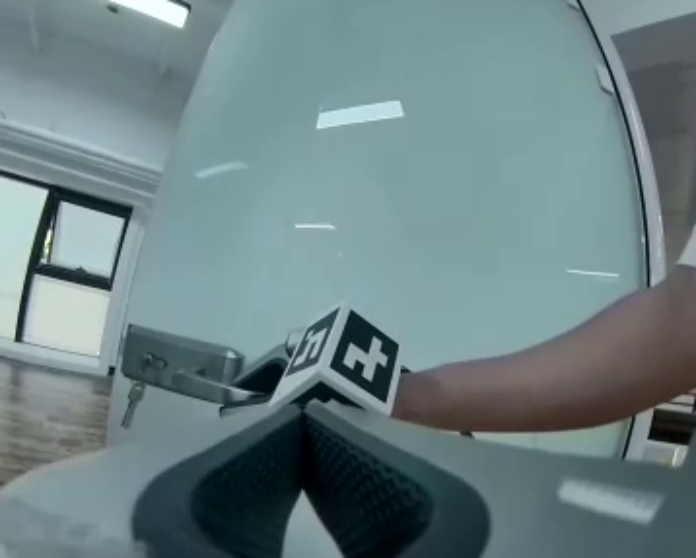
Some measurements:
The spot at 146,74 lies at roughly 203 cm from the camera.
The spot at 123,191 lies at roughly 212 cm from the camera.
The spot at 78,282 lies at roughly 202 cm from the camera.
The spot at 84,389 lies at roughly 168 cm from the camera.
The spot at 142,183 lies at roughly 217 cm from the camera.
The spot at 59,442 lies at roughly 102 cm from the camera.
